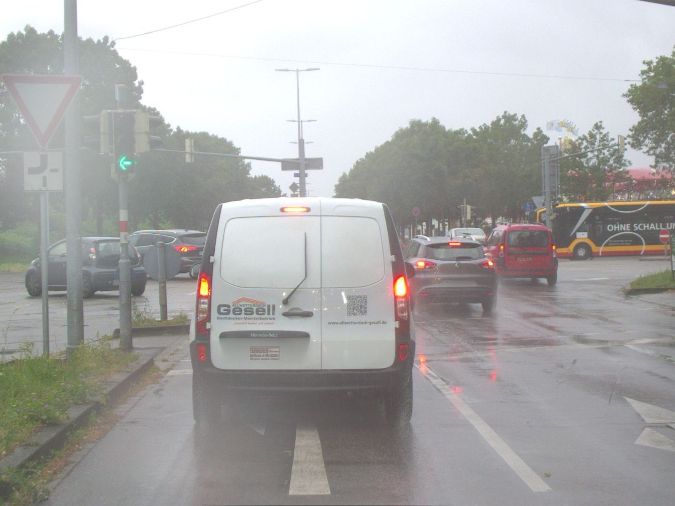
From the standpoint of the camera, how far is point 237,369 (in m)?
10.6

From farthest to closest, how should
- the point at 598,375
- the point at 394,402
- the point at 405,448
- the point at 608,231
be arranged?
the point at 608,231 → the point at 598,375 → the point at 394,402 → the point at 405,448

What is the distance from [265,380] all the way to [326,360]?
0.47 m

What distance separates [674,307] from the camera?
28.6m

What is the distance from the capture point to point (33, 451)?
28.6 ft

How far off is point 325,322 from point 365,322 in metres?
0.32

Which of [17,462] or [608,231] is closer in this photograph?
[17,462]

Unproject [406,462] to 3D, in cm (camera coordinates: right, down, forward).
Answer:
(51, 153, 1060)

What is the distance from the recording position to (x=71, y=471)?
928 cm

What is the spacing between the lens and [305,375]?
34.8 ft

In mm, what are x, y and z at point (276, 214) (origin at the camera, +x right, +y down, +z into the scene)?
(-448, -282, 10697)

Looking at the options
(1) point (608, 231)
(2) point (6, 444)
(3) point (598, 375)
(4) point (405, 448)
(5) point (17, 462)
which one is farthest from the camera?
(1) point (608, 231)

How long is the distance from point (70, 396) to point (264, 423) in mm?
1691

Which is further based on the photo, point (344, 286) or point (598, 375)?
point (598, 375)

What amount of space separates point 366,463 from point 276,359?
100 cm

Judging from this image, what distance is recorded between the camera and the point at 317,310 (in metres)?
10.6

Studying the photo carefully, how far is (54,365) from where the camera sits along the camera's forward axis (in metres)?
13.3

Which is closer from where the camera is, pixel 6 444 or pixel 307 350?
pixel 6 444

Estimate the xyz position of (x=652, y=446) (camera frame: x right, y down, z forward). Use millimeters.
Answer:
(2232, 1365, 10296)

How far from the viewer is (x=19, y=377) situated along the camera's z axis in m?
12.1

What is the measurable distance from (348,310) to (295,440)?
1.02 m

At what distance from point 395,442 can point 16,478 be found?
3524mm

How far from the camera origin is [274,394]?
34.5 ft
